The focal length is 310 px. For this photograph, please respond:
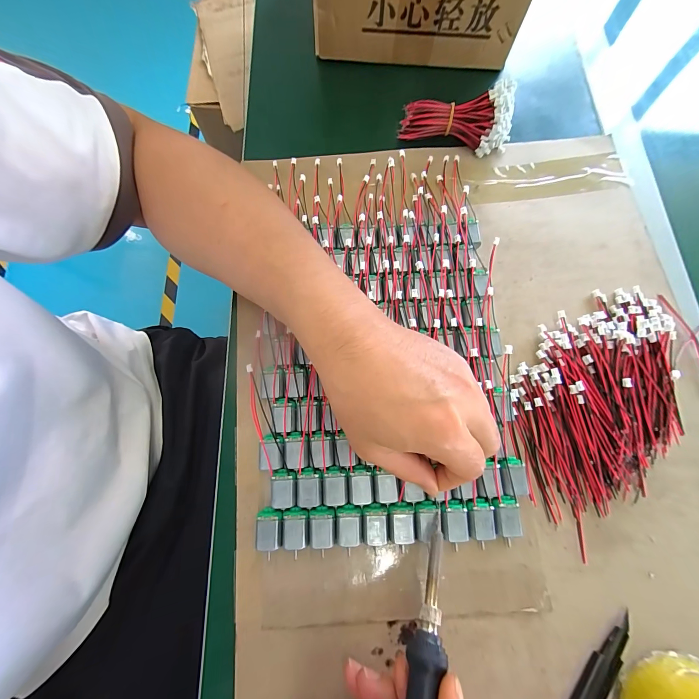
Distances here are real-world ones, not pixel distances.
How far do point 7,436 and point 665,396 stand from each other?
0.49 meters

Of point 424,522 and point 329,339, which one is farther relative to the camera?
point 424,522

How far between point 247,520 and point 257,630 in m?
0.07

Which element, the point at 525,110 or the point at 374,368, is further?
the point at 525,110

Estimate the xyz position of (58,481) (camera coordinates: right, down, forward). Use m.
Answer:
(-0.243, 0.110, 0.258)

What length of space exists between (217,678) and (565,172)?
529mm

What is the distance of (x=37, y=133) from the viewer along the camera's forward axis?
0.18 m

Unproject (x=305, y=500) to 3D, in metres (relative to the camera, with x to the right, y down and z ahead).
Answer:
(-0.032, 0.111, 0.228)

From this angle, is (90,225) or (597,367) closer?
(90,225)

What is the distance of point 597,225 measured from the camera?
310mm

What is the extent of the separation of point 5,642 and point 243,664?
15.0 centimetres

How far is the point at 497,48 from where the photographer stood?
341mm

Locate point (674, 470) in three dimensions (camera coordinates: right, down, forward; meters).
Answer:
(0.262, 0.097, 0.248)

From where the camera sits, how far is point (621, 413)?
0.24m

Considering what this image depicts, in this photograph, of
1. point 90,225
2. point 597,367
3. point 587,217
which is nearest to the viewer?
point 90,225

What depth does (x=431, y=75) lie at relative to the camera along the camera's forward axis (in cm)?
37.4

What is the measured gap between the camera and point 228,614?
0.728ft

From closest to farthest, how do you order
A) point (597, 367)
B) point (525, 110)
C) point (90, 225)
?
point (90, 225), point (597, 367), point (525, 110)

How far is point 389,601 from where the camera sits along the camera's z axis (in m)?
0.22

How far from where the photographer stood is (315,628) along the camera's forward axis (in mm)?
219

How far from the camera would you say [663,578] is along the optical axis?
0.23 meters

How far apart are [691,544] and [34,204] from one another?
52.1 cm

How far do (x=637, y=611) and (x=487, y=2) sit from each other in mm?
542
